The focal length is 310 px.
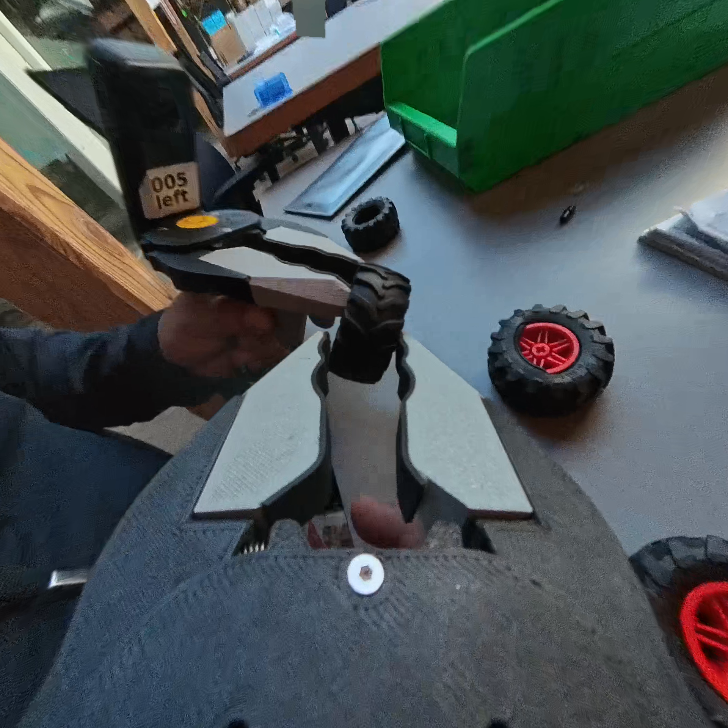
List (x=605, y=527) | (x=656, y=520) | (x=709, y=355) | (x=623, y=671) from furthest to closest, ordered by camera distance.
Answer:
(x=709, y=355), (x=656, y=520), (x=605, y=527), (x=623, y=671)

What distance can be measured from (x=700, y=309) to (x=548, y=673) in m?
0.200

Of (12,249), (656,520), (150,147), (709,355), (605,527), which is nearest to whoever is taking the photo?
(605,527)

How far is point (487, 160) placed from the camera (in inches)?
10.28

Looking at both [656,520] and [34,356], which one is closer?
[656,520]

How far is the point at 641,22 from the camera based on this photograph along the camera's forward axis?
21.4 centimetres

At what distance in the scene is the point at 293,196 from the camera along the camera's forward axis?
469mm

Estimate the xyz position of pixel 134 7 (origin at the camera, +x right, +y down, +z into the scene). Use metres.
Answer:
(-2.319, -3.592, 3.080)

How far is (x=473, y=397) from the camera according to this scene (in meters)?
0.095

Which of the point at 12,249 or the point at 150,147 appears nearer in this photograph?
the point at 150,147

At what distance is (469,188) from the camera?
298 mm

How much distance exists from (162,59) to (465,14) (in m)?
0.354

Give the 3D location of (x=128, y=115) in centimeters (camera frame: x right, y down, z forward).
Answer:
(-11.9, -12.6, 15.5)

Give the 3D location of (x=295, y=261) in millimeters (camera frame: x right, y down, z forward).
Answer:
(-43, -64, 190)

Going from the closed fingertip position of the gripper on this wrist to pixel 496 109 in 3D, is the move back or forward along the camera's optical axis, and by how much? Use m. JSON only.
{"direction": "forward", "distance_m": 0.079}

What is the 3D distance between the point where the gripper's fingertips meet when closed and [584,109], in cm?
28.3

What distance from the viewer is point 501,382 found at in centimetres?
15.3

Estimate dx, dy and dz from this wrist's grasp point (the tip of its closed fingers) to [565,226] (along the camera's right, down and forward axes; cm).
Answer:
(14.7, -8.6, 7.0)

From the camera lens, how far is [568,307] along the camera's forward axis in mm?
186

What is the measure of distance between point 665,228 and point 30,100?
481.5 cm

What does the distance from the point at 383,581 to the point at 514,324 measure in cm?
14.6

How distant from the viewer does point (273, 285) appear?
154 mm

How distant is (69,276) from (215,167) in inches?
27.56

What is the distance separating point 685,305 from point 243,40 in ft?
13.097

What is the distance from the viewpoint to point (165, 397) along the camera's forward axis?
11.07 inches

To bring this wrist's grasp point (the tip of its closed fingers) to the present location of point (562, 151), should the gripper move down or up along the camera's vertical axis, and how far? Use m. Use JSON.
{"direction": "up", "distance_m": 0.177}
